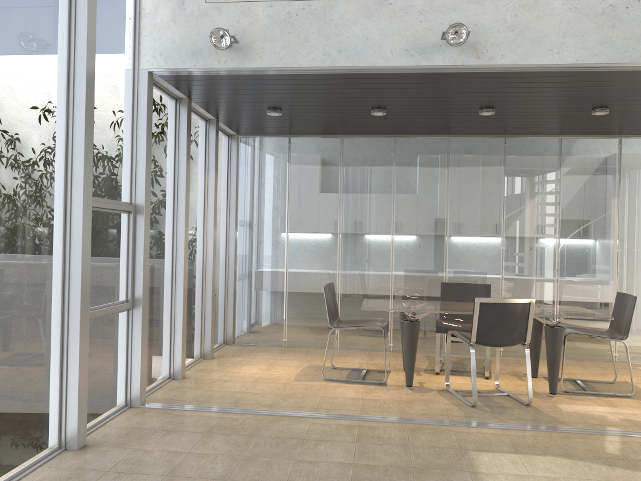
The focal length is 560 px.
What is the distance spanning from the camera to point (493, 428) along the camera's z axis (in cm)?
412

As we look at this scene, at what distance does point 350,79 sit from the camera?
180 inches

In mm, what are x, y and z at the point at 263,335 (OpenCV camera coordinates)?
(-734, 1215, 7114)

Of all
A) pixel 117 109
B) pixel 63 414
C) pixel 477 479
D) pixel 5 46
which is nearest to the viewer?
pixel 5 46

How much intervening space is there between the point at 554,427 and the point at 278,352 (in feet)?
11.2

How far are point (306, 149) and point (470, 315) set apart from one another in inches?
112

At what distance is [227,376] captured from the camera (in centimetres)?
548

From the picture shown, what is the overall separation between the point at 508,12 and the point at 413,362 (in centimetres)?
310

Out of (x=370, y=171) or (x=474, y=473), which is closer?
(x=474, y=473)

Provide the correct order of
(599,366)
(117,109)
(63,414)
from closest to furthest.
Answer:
1. (63,414)
2. (117,109)
3. (599,366)

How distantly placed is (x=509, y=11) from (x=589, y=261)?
3706 mm

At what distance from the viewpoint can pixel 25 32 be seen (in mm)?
3100

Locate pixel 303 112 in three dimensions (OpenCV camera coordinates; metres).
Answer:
(-0.18, -1.33, 5.78)

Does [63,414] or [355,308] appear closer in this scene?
[63,414]

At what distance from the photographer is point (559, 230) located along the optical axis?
22.1ft

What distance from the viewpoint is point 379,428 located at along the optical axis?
13.3 feet

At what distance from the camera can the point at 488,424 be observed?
4172 millimetres

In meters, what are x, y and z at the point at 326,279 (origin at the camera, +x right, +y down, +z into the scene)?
(0.08, 0.49, 7.04)

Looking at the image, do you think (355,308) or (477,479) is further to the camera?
(355,308)

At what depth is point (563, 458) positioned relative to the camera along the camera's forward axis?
357 centimetres

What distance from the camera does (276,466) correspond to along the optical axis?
11.0ft

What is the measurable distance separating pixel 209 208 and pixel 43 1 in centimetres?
319

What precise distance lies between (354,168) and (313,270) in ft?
4.57
